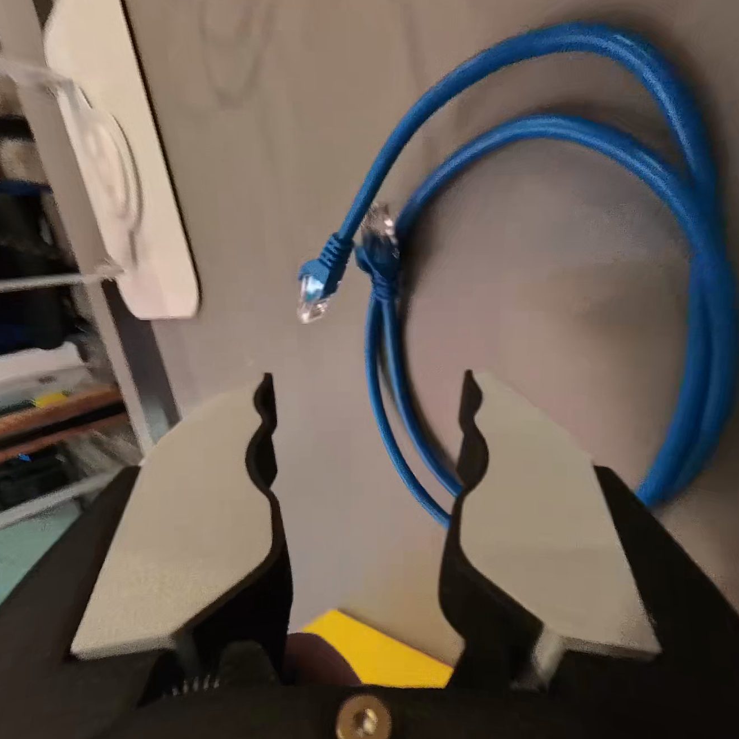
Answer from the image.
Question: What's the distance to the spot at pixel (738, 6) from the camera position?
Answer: 108 mm

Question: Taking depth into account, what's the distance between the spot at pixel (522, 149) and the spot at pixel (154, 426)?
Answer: 499 mm

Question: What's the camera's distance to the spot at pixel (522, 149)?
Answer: 149 mm

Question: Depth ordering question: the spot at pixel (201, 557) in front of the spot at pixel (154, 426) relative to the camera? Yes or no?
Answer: yes

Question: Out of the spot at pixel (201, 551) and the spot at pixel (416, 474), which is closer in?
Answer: the spot at pixel (201, 551)

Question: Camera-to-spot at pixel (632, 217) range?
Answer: 132 mm

